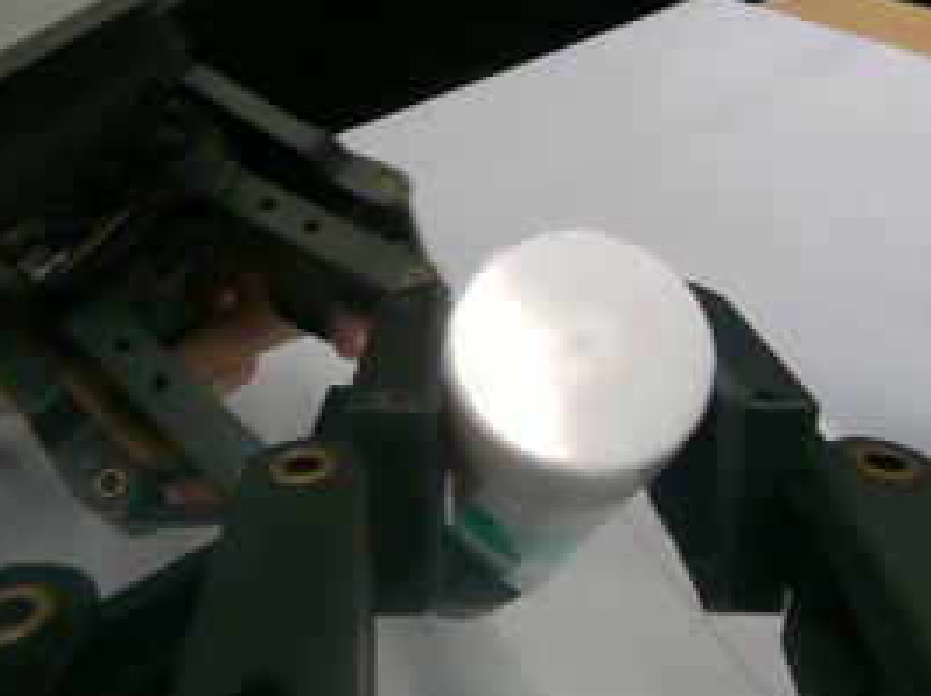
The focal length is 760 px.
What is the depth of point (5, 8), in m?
0.101
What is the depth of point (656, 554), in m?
0.217
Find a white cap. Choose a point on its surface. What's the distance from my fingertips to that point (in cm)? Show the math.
Where the fingertips would meet: pixel (538, 344), depth: about 11.2 cm
White cap: pixel (579, 361), depth: about 7.8 cm
Ahead = object depth - fingertip depth = 7.8 - 11.2 = -3.4 cm
Right of the fingertips: about 0.2 cm
Down from the fingertips: about 0.0 cm
Distance = sqrt(ahead^2 + right^2 + down^2) = sqrt((-3.4)^2 + 0.2^2 + 0.0^2) = 3.4 cm
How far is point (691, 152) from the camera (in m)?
0.379
